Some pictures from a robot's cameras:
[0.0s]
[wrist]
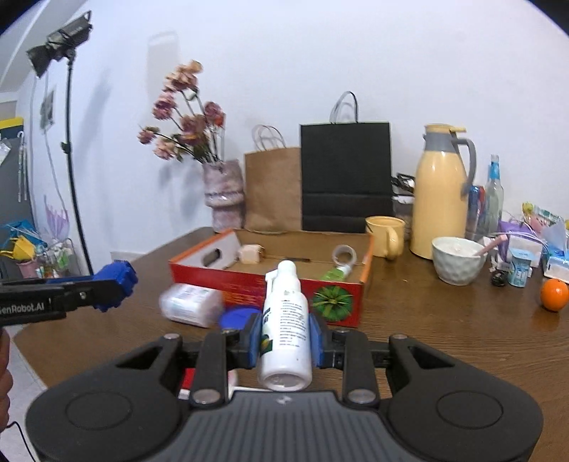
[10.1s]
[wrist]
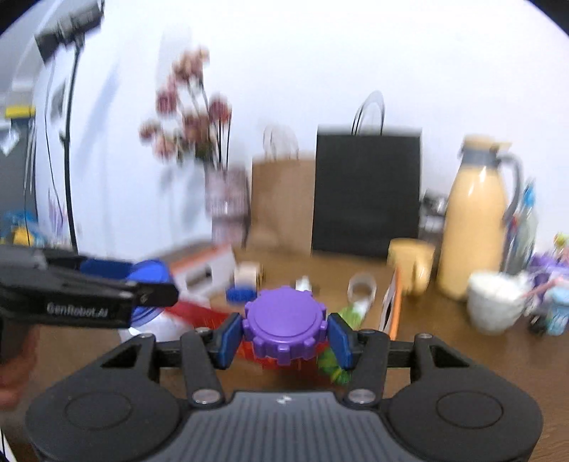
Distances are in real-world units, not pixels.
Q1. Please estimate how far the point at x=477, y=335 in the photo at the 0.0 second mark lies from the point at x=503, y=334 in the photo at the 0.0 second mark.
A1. Roughly 47 millimetres.

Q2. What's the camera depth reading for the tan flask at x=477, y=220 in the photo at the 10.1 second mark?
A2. Roughly 382 millimetres.

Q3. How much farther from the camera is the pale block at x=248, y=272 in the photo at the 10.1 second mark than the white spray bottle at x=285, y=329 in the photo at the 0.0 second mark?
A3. 363 millimetres.

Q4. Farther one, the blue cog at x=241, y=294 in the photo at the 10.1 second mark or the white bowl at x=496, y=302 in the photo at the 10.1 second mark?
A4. The blue cog.

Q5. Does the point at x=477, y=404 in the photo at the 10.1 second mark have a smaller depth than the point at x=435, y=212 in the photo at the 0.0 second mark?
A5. Yes.

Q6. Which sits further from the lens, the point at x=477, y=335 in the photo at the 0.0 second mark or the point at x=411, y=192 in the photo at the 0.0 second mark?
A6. The point at x=411, y=192 in the photo at the 0.0 second mark.

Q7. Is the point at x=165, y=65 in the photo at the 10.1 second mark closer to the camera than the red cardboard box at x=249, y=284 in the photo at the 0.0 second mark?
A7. No.

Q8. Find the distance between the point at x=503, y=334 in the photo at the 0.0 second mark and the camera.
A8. Roughly 276 millimetres.

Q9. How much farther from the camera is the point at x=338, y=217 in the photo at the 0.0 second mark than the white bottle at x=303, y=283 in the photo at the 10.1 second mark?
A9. 249 millimetres.

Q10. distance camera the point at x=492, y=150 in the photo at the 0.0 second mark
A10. Roughly 577 millimetres.

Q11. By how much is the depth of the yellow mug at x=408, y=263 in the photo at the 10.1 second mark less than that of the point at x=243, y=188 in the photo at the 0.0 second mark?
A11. 411 millimetres.

